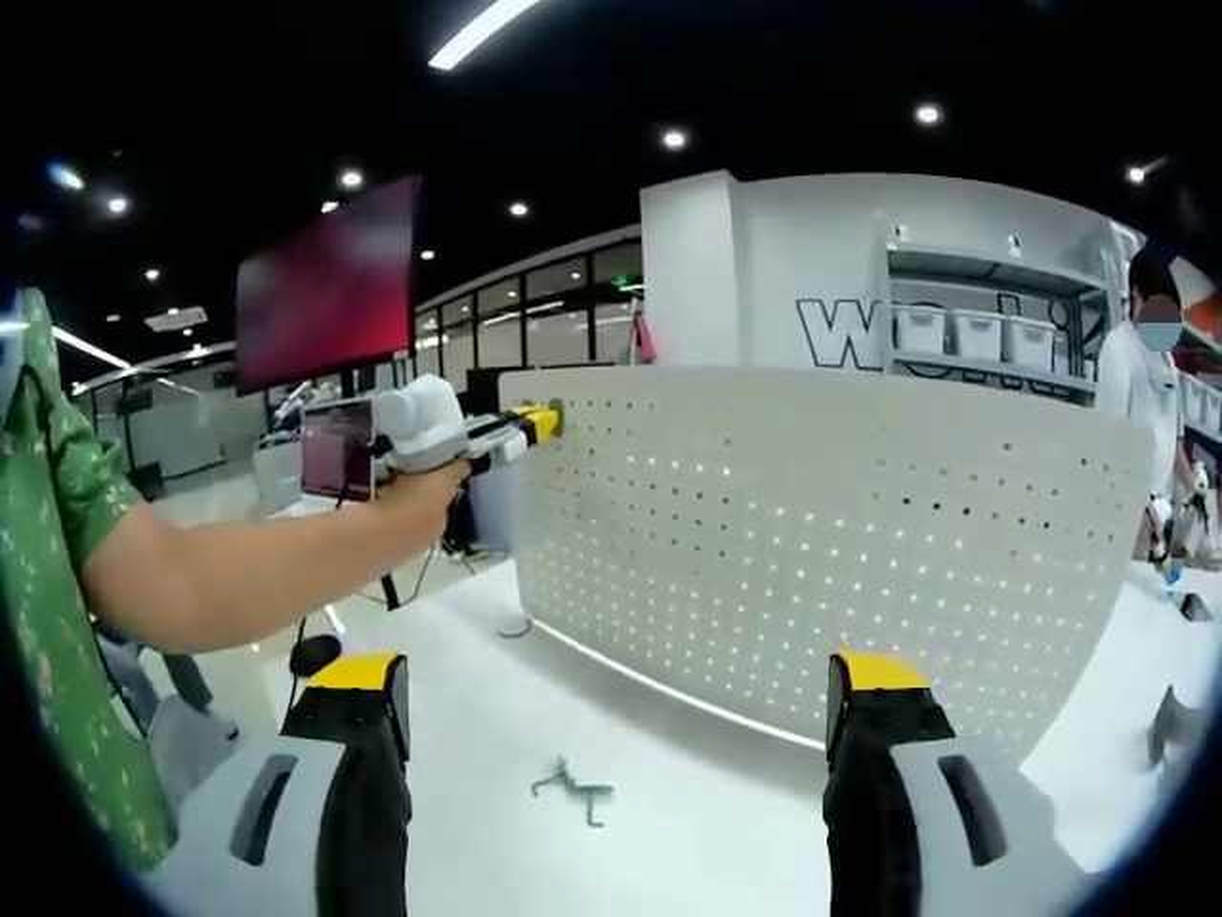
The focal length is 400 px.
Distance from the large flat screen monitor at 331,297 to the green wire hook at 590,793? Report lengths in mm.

About 866 mm, straight-line.

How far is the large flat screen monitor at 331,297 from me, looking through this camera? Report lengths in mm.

It's roughly 568 mm from the lens.

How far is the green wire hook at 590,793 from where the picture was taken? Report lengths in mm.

Approximately 293 mm.

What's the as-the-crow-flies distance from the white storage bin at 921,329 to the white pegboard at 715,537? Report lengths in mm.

About 1972 mm, straight-line.

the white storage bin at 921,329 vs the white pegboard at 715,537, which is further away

The white storage bin is the more distant one.

